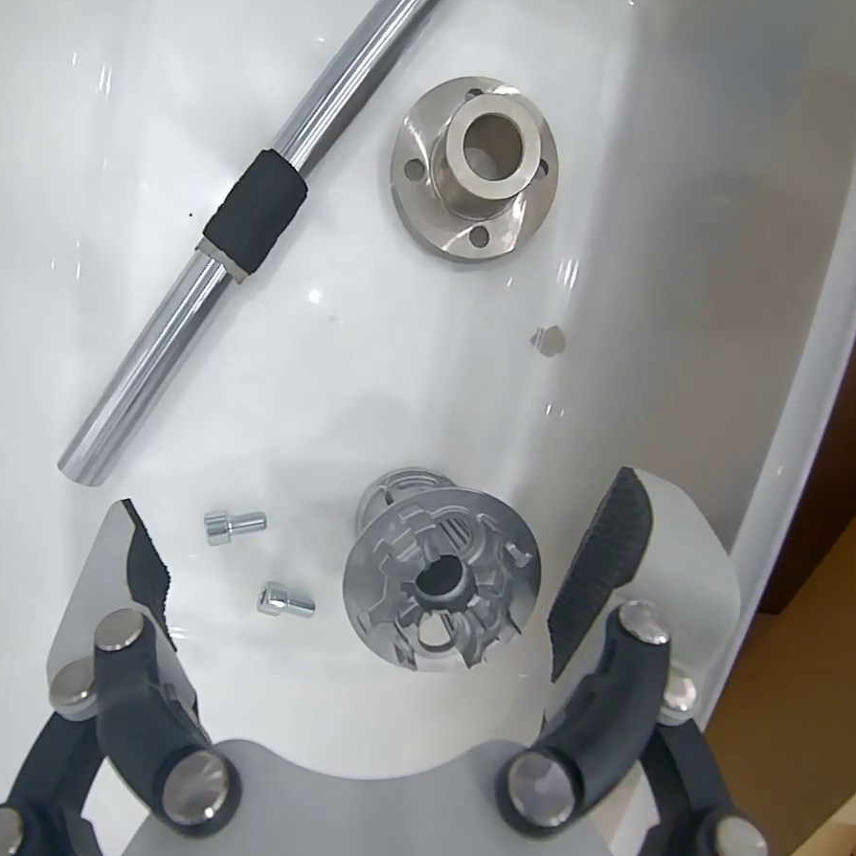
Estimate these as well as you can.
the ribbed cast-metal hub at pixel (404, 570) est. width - 4.8 cm
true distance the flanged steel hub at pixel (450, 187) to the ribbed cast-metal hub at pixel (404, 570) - 11.8 cm
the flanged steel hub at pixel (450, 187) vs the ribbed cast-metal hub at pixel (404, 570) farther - the flanged steel hub
